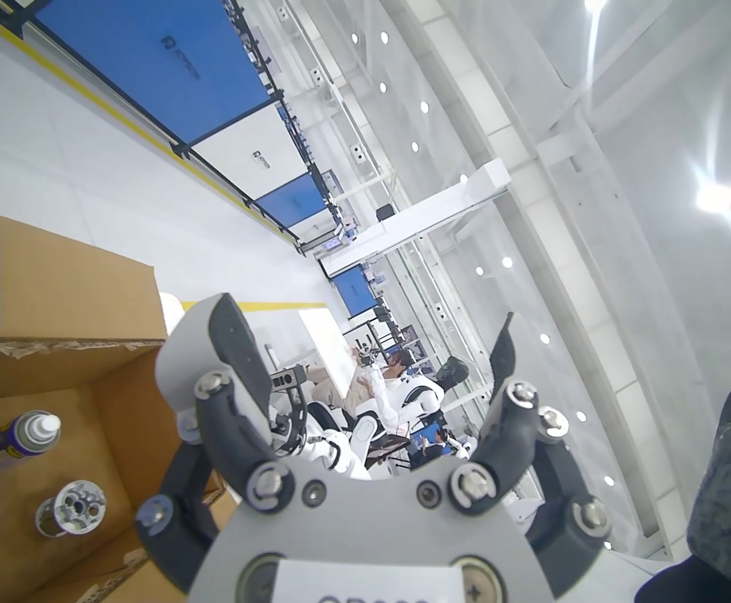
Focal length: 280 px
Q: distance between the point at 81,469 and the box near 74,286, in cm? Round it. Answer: 25 cm
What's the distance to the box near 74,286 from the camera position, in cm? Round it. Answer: 28 cm
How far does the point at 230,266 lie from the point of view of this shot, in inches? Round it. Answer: 101 in
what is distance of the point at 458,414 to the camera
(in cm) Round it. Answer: 673 cm
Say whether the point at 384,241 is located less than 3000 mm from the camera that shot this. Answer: Nope
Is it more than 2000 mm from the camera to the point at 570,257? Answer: Yep
